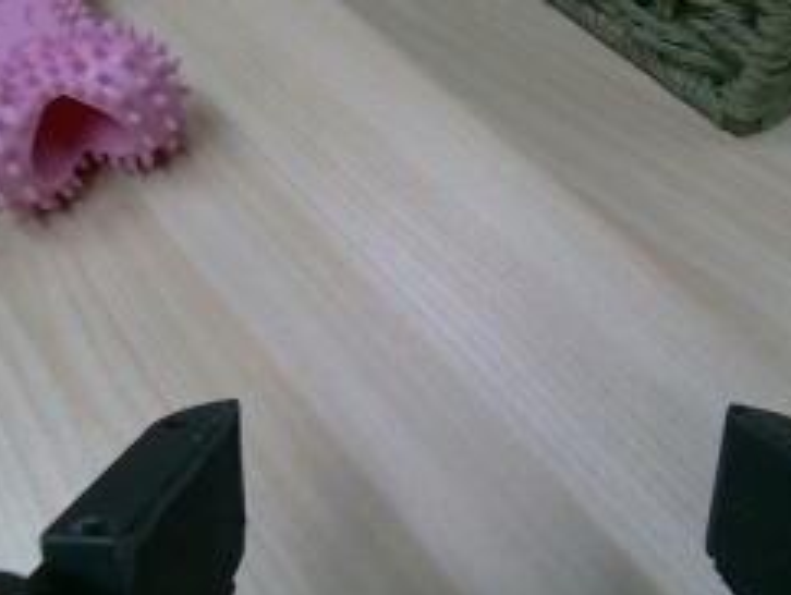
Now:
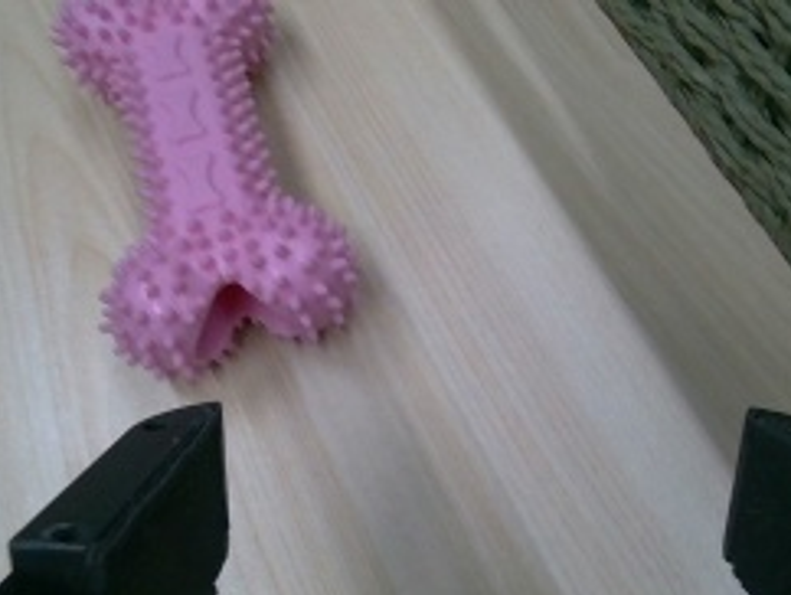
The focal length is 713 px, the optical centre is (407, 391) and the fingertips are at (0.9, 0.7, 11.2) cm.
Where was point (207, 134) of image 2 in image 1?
out of view
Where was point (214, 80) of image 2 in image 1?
out of view
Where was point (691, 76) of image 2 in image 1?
out of view
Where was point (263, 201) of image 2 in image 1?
[75, 22]
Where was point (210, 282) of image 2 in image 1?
[35, 91]
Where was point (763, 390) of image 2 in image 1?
[594, 131]
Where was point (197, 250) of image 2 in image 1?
[20, 71]
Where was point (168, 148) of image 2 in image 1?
out of view
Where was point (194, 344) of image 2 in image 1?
[28, 153]
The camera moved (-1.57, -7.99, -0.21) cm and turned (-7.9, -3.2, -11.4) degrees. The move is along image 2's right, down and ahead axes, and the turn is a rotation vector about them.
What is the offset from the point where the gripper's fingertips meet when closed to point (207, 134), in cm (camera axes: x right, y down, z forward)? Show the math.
Match in image 1: out of view, so can't triangulate
Depth: about 16.8 cm
Right of the camera = (x - centre x) * depth / focal length = (207 - 407) * 16.8 / 713 = -4.7 cm
Down from the camera = (y - centre y) * depth / focal length = (134 - 391) * 16.8 / 713 = -6.1 cm
From the fingertips = (right, down, depth) - fingertips = (-4.7, -6.1, 16.8) - (0.9, 0.7, 11.2) = (-5.6, -6.8, 5.6) cm
Between the fingers? no
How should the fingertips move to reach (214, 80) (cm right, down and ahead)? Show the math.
Match in image 1: out of view, so can't triangulate
Depth: about 17.5 cm
Right of the camera = (x - centre x) * depth / focal length = (214 - 407) * 17.5 / 713 = -4.7 cm
Down from the camera = (y - centre y) * depth / focal length = (80 - 391) * 17.5 / 713 = -7.6 cm
From the fingertips = (right, down, depth) - fingertips = (-4.7, -7.6, 17.5) - (0.9, 0.7, 11.2) = (-5.6, -8.3, 6.3) cm
Between the fingers? no
